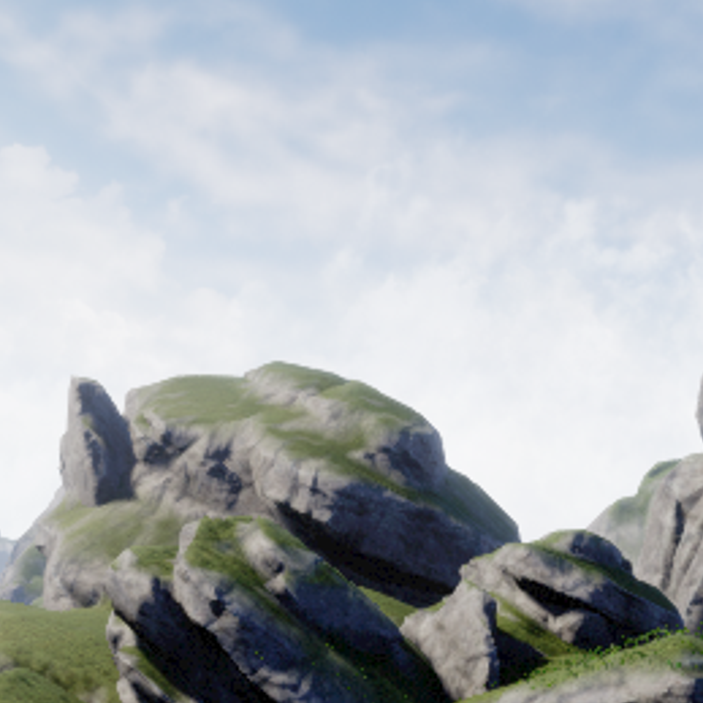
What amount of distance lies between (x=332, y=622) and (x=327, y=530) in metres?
22.7

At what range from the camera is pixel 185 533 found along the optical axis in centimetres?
4194

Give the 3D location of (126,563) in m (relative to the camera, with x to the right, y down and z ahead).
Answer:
(-11.21, 10.35, 41.31)

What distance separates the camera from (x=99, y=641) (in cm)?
4727

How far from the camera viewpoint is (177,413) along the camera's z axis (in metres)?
75.3

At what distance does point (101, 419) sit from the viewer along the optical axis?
77.3 meters

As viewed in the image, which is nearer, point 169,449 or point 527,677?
point 527,677

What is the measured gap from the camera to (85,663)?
44946 mm

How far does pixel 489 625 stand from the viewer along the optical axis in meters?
40.1

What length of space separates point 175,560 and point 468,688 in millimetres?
14830

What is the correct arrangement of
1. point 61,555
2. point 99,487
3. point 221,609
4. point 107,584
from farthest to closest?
point 99,487, point 61,555, point 107,584, point 221,609

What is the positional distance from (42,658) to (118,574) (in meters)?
8.90

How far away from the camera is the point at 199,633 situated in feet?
126

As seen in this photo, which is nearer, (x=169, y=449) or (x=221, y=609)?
(x=221, y=609)

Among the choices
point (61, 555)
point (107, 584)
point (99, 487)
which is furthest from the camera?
point (99, 487)

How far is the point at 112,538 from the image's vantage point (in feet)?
218

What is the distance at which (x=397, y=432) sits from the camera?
223ft

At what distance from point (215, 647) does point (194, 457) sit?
3336 cm

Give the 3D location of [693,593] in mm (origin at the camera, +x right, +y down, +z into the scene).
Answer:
(24663, 18083, 69742)

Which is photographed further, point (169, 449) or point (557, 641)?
point (169, 449)

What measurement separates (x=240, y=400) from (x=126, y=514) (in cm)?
1543

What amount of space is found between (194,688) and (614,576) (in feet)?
68.7

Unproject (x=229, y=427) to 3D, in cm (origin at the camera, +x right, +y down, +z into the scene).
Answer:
(-1063, 642, 7112)
